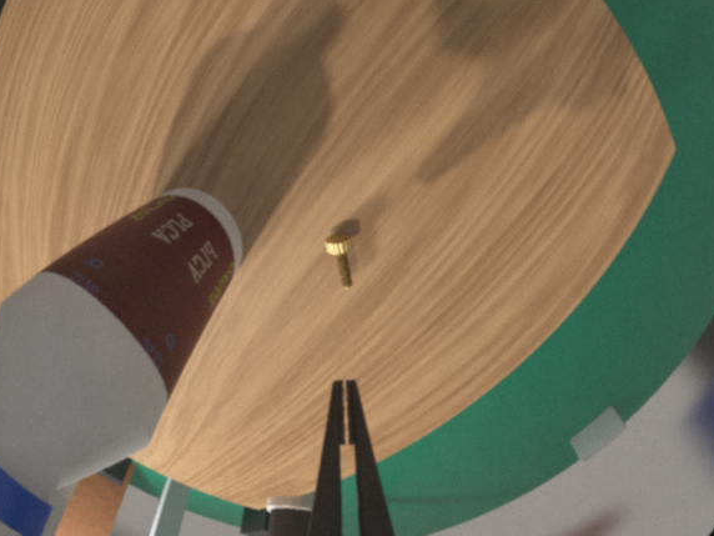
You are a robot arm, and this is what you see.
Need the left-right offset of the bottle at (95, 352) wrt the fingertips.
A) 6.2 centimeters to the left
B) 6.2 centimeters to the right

A

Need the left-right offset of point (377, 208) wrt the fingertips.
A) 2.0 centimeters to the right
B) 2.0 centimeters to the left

A

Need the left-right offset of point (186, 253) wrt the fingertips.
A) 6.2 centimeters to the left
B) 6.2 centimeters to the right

A

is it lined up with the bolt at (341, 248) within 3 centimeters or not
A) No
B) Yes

B

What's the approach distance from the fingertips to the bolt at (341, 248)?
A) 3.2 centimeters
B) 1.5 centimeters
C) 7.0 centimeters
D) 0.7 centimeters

C

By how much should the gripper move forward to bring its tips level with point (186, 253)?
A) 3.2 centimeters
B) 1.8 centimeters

A

